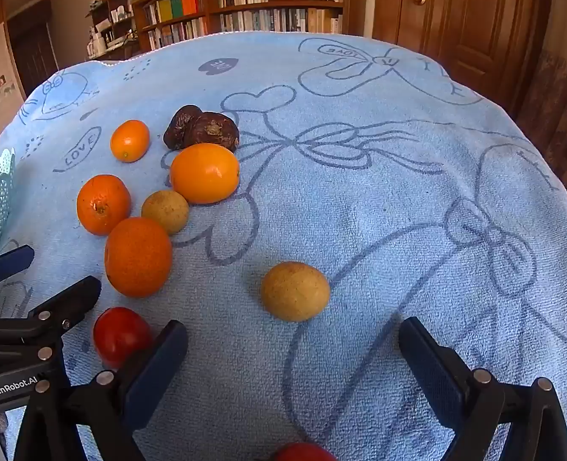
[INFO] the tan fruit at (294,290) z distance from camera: 99 mm.
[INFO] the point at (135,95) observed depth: 298 mm.
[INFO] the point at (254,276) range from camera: 125 mm.
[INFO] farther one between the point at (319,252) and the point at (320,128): The point at (320,128).
